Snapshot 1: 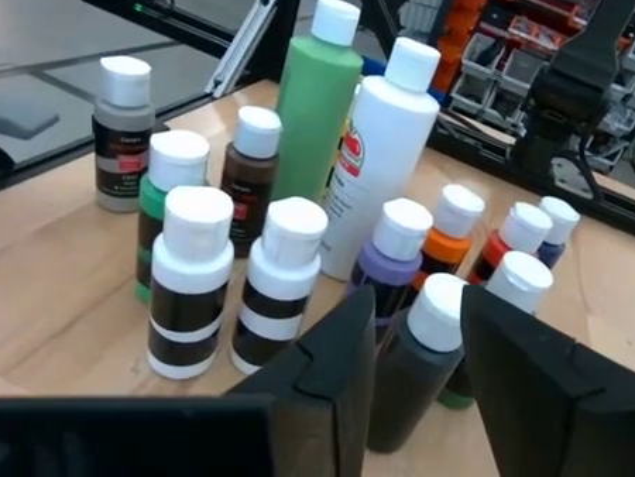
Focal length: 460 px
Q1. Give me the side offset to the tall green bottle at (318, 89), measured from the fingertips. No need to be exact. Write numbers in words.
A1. left five centimetres

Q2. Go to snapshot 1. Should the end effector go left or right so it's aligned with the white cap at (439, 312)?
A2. right

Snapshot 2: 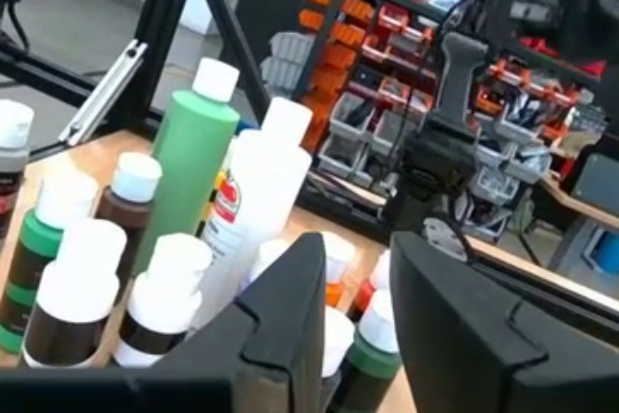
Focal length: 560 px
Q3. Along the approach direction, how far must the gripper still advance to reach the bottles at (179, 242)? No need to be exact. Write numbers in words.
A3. fourteen centimetres

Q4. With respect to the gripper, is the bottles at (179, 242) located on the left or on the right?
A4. left

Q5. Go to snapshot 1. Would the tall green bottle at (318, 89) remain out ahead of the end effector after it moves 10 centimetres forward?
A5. yes

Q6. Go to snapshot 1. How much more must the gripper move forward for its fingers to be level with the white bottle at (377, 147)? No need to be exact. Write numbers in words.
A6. eighteen centimetres

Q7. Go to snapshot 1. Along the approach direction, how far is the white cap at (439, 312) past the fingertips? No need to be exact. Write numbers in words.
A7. seven centimetres

